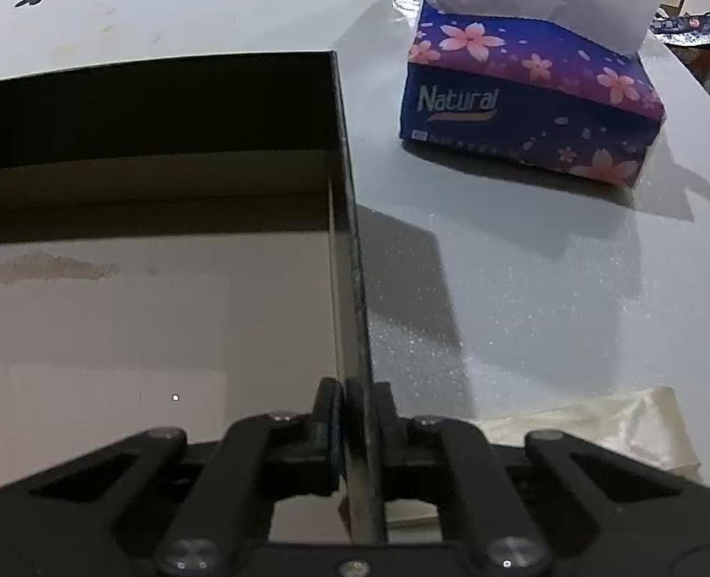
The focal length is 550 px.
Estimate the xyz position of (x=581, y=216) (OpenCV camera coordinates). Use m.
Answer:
(0.101, -0.031, 0.228)

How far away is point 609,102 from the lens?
0.663 ft

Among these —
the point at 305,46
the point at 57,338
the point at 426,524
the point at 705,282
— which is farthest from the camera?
the point at 305,46

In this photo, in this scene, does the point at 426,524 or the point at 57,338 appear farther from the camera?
the point at 57,338

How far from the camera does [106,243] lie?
20.5 cm

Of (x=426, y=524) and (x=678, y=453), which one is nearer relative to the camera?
(x=426, y=524)

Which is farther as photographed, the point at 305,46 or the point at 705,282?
the point at 305,46

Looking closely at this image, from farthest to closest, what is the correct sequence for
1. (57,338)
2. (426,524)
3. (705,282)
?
(705,282), (57,338), (426,524)

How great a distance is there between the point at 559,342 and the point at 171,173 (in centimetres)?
16.3

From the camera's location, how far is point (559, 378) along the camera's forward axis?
17.9 cm

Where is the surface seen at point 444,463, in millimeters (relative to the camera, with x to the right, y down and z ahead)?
(14, 27, 81)

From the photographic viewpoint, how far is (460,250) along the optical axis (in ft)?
0.70

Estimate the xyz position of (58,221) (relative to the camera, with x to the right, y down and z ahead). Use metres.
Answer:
(-0.127, -0.027, 0.210)

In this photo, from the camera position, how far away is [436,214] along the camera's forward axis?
224mm

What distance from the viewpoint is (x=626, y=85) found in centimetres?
20.2

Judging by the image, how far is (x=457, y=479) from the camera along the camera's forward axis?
0.07m

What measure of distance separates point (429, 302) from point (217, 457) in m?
0.13

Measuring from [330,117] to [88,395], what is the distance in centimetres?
13.1

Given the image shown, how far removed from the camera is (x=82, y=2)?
0.35m

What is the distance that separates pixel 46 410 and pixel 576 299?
19.7 cm

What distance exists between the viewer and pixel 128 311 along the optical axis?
0.613 ft

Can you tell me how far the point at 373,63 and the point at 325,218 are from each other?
0.426 feet

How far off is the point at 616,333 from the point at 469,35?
0.14m
